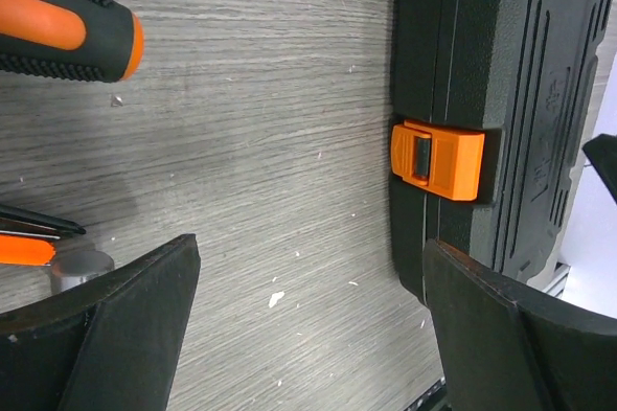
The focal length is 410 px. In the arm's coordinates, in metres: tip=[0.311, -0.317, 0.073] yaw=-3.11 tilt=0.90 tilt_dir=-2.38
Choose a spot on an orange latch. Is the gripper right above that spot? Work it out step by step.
Orange latch: at (436, 160)
Spot straight below the gripper: (228, 205)
Gap right in the image ≈ 0.105 m
Gap up in the image ≈ 0.013 m
Image right, in the arm's axes = (cos(yaw), sin(yaw)) = (cos(-3.11), sin(-3.11)) = (-1.000, -0.032)
Image up, in the arm's axes = (-sin(yaw), cos(yaw)) = (0.032, -1.000)
Move = gap right × image right + gap up × image up = 0.105 × (-1.000, -0.032) + 0.013 × (0.032, -1.000) = (-0.105, -0.016) m
Goal = tip + move = (0.311, -0.317) + (-0.105, -0.016) = (0.206, -0.333) m
Length of the move = √((-0.105)² + (-0.016)²) = 0.106 m
Lined up (within 0.02 m)? 0.106 ≥ 0.02, so no
